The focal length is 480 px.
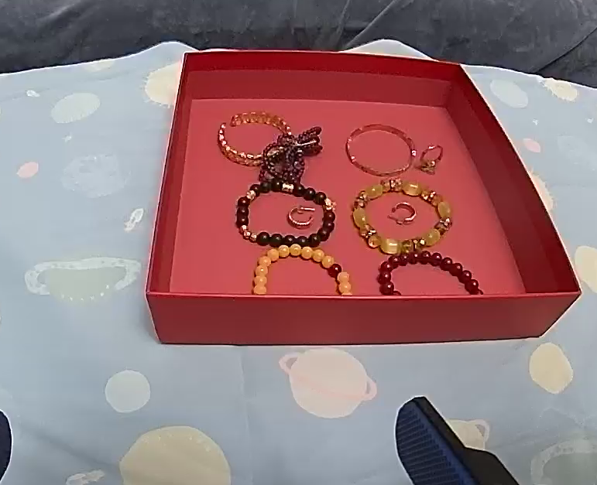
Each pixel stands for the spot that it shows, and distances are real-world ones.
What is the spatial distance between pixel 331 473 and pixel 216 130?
26.9 centimetres

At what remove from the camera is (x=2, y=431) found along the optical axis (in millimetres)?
92

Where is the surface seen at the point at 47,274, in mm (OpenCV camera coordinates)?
(-157, 19, 270)

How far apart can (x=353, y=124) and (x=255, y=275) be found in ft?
0.581

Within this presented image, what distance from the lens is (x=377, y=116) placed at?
0.404m

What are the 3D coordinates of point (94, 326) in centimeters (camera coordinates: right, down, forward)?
(-11.6, 4.8, 25.1)

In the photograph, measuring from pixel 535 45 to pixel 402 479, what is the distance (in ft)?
3.251

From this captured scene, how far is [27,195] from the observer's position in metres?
0.313

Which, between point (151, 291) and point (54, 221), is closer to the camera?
point (151, 291)

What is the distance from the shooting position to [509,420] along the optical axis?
24.1cm

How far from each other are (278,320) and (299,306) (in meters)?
0.016

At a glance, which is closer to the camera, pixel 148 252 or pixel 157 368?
pixel 157 368

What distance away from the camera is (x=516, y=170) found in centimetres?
31.3

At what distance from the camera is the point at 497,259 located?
1.028 ft

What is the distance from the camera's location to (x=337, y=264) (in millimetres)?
291

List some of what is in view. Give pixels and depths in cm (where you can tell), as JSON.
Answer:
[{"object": "orange bead bracelet", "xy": [300, 266]}, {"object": "thin bangle", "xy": [380, 150]}, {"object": "red cardboard tray", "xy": [353, 316], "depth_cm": 23.8}]

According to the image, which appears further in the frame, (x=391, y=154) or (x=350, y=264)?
(x=391, y=154)

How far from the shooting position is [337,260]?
29.9 centimetres
